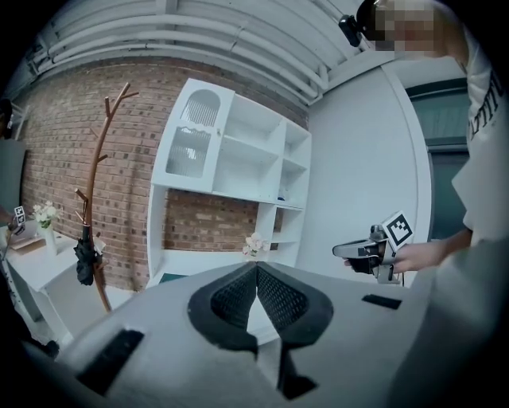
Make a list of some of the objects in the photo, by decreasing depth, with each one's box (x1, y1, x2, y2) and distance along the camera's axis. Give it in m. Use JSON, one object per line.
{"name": "white flower bouquet", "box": [243, 233, 270, 257], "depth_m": 0.704}
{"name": "white cabinet", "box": [147, 80, 311, 284], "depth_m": 0.568}

